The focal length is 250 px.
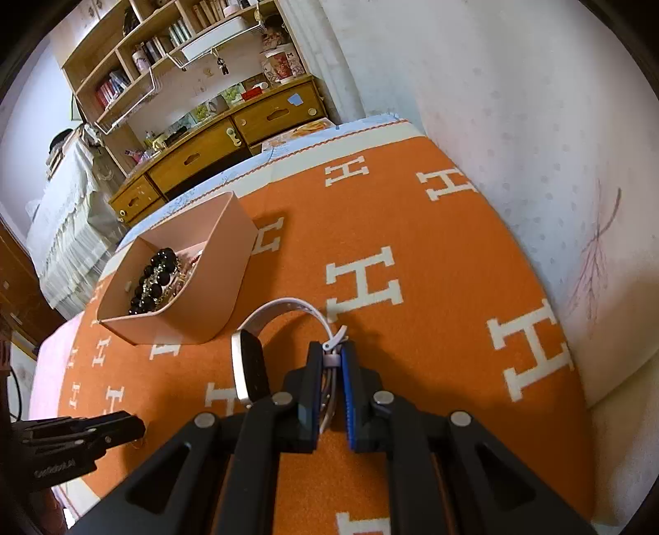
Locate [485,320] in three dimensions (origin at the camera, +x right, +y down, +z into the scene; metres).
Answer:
(0.083, 0.020, 0.115)

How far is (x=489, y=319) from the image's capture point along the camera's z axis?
0.114 m

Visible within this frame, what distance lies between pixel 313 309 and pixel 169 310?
3.67 inches

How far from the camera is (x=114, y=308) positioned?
0.206 m

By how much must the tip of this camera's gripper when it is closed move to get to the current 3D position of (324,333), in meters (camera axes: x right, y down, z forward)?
(-0.005, -0.008, 0.015)

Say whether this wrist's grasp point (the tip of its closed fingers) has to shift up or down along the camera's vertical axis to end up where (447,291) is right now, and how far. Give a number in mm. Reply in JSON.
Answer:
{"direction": "up", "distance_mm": 32}

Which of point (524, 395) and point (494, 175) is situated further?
point (494, 175)

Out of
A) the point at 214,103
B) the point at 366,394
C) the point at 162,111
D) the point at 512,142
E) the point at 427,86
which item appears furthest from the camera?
the point at 162,111

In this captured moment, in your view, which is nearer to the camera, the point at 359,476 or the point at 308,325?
the point at 359,476

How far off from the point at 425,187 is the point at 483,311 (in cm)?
12.2

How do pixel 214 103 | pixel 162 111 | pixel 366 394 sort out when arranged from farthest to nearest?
pixel 162 111, pixel 214 103, pixel 366 394

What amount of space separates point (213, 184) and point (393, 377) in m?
0.421

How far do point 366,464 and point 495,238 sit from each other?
0.155 metres

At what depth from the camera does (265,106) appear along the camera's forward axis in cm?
77.0

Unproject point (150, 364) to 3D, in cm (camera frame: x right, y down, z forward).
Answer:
(-16.3, 7.4, 17.7)

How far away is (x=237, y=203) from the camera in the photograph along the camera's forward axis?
20.1 centimetres

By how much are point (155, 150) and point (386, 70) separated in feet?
4.704

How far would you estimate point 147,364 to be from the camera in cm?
18.0

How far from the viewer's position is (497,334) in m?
0.108

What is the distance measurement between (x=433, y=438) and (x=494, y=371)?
0.063m

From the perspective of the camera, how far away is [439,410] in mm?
99

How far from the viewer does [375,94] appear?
37.4cm

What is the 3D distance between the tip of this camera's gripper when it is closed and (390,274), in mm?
61

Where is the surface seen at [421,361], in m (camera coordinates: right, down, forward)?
(0.045, 0.039, 0.116)

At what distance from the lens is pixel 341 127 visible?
353 mm

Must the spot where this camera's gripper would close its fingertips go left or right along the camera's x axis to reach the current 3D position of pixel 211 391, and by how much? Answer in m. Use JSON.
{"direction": "left", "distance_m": 0.080}
